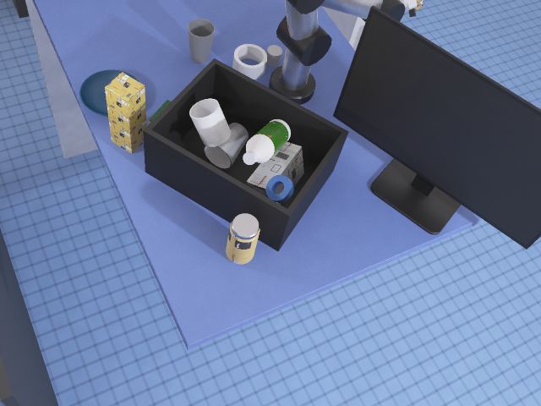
Find the distance between the monitor @ <443, 133> and the camera. (in feet) -> About 4.7 ft
I'd like the distance from the camera to the jar @ <243, 238>. (in feet) -> About 4.4 ft
So how far away from us is the cup @ <228, 147> in this picture (feet)? -> About 5.0 ft
